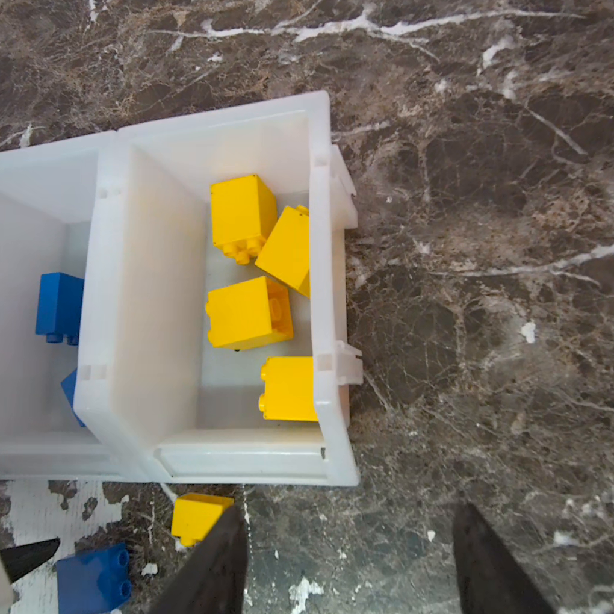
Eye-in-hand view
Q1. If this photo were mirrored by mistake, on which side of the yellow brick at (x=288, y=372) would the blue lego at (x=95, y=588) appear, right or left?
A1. right

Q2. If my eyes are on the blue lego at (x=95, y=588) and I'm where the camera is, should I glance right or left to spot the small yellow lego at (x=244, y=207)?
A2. right

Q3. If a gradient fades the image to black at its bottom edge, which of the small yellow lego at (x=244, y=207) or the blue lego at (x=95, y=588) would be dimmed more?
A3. the blue lego

